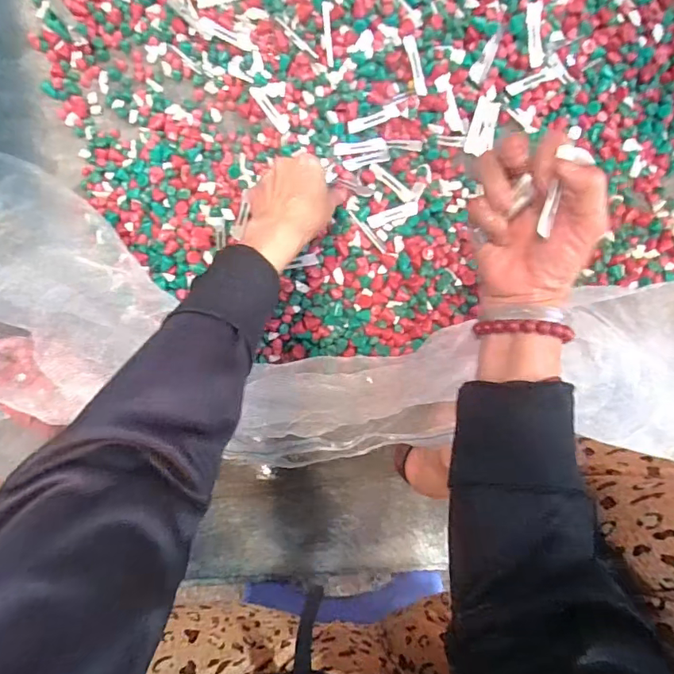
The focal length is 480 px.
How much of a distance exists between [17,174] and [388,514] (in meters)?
0.533

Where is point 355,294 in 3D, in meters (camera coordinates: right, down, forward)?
(0.019, -0.044, 0.494)

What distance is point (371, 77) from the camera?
1.612 ft

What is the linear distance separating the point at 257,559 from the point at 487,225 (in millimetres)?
446

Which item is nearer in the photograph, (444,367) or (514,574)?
(514,574)

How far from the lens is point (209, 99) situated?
515 millimetres

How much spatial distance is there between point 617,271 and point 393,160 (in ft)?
0.918

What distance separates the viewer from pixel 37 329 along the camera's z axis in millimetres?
378

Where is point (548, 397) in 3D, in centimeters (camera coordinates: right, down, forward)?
(13.4, 3.8, 30.1)

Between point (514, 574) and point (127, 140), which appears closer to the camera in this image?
point (514, 574)

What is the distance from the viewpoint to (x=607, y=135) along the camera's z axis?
52.0 cm

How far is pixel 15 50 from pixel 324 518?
2.015ft

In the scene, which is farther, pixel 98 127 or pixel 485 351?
pixel 98 127

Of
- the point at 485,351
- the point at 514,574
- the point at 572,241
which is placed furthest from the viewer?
the point at 485,351

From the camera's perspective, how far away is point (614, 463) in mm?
332

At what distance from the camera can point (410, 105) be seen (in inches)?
20.01

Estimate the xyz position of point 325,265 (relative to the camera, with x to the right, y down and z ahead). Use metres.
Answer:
(-0.011, -0.073, 0.488)

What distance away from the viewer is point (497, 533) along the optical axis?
283mm

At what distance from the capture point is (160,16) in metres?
0.504

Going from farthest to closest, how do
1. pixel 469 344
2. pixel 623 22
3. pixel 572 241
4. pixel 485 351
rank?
pixel 623 22, pixel 469 344, pixel 485 351, pixel 572 241

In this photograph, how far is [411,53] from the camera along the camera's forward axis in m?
0.487

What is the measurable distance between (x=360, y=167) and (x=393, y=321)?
0.167m

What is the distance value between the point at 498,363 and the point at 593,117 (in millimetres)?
362
